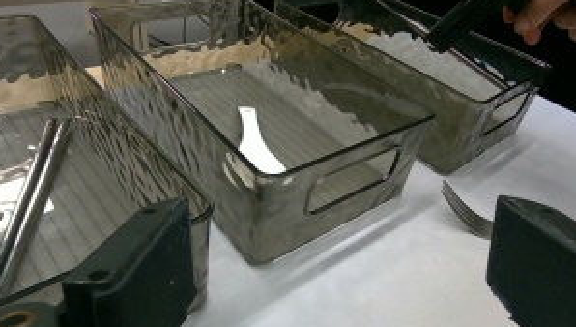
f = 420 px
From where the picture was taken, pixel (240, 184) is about 24 centimetres away.
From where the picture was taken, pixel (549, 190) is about 37 centimetres away.
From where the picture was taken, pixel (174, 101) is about 28 centimetres away.
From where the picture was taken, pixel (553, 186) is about 38 centimetres away.
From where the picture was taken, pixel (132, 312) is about 7 centimetres away.
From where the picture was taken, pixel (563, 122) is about 49 centimetres away.
